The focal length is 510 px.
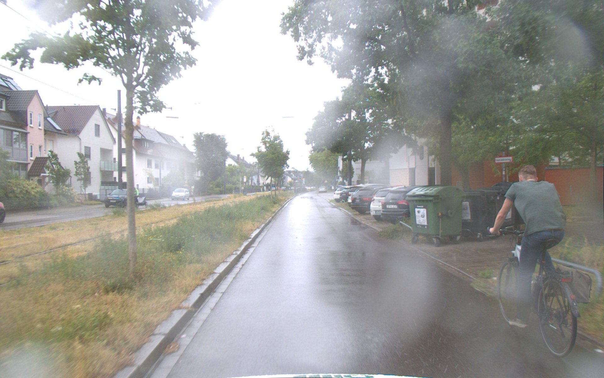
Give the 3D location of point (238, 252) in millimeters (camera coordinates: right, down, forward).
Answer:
(-1471, 1359, 10961)

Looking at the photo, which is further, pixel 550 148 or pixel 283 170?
pixel 283 170

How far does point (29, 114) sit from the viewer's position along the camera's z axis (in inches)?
1745

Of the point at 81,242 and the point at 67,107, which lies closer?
the point at 81,242

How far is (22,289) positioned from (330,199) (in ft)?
151

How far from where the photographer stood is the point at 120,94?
7.52 meters

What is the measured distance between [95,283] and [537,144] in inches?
728

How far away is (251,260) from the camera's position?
34.8 feet

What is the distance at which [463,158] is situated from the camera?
29.5 metres

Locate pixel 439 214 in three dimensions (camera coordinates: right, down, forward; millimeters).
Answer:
(3322, 681, 12750)

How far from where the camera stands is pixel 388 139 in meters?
39.8

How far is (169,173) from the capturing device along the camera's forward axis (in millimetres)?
78046

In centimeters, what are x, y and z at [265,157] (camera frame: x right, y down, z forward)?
(-343, -224, 4211)

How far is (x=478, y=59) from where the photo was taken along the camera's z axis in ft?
38.3

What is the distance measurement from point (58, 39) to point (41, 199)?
129 feet

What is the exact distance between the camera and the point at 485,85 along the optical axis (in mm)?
13145

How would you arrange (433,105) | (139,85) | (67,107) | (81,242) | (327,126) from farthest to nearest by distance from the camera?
(67,107), (327,126), (433,105), (81,242), (139,85)

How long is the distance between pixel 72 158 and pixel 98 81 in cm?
5553

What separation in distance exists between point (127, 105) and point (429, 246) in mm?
8347

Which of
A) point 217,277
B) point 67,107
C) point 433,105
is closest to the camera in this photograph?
point 217,277

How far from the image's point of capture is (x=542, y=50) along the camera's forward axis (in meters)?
8.51

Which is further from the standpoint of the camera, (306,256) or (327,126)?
(327,126)

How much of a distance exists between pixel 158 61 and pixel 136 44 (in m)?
0.67
